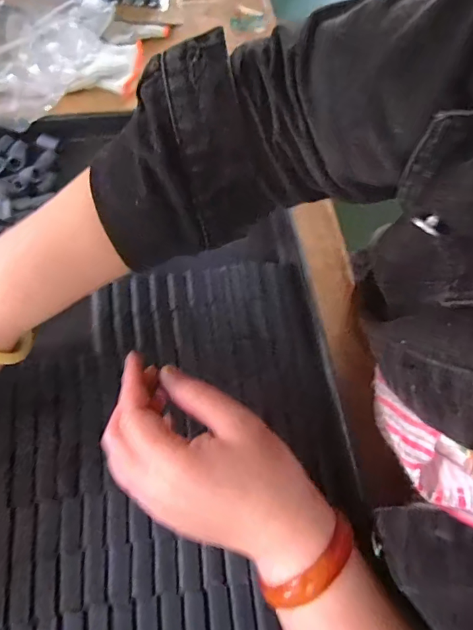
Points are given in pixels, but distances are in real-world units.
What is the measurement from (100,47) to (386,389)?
431mm

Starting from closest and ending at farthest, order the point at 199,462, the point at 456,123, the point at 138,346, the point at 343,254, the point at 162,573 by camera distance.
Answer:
the point at 456,123
the point at 199,462
the point at 162,573
the point at 138,346
the point at 343,254

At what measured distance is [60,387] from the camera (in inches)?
13.52

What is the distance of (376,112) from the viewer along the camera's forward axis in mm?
209

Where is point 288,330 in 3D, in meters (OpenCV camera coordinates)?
(0.042, 0.011, 0.375)

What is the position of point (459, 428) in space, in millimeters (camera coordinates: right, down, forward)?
(100, 50, 218)

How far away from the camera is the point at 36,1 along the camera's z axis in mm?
435

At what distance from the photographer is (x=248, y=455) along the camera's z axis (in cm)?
25.3

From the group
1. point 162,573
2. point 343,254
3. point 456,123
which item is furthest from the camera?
point 343,254

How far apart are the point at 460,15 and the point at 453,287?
4.71 inches

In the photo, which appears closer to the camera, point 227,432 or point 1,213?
point 227,432

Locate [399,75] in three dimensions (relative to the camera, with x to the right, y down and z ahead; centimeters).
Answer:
(7.2, -10.6, 19.4)

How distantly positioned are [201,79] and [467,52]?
0.126 meters

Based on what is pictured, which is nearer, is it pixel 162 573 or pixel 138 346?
pixel 162 573

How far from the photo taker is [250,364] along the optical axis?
1.191 feet

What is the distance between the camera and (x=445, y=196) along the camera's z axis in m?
0.200

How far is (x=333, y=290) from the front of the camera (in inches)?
16.29

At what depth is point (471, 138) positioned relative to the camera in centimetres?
19.1

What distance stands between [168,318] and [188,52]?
197mm

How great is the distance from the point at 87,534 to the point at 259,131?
27.8 centimetres

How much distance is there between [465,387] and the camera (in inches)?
8.24

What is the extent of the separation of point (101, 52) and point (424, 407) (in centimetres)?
44.7

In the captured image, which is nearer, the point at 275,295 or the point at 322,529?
the point at 322,529
